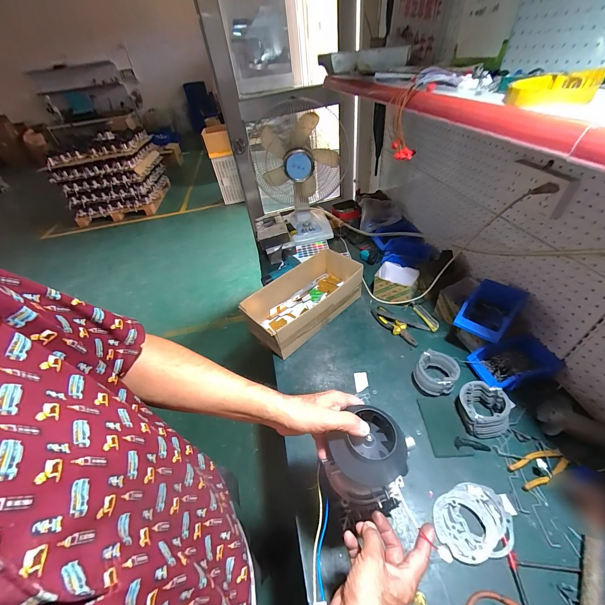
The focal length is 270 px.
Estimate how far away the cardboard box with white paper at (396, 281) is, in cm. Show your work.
Edge pixels: (373, 279), (415, 289)
Real size ≈ 16.4 cm
Apparent size = √((415 − 373)² + (289 − 279)²) = 43 px
Depth = focal length × real size ÷ apparent size = 270 × 16.4 ÷ 43 = 103.0 cm
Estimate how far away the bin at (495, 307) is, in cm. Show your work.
Edge pixels: (505, 284), (472, 335)
Real size ≈ 16.9 cm
Apparent size = √((505 − 472)² + (335 − 284)²) = 61 px
Depth = focal length × real size ÷ apparent size = 270 × 16.9 ÷ 61 = 74.8 cm
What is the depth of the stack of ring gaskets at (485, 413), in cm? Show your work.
Edge pixels: (481, 381), (481, 439)
Real size ≈ 14.3 cm
Apparent size = 439 − 381 = 58 px
Depth = focal length × real size ÷ apparent size = 270 × 14.3 ÷ 58 = 66.6 cm
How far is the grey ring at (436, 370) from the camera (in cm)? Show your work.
Edge pixels: (444, 353), (425, 394)
Real size ≈ 12.6 cm
Apparent size = √((444 − 425)² + (394 − 353)²) = 45 px
Depth = focal length × real size ÷ apparent size = 270 × 12.6 ÷ 45 = 75.6 cm
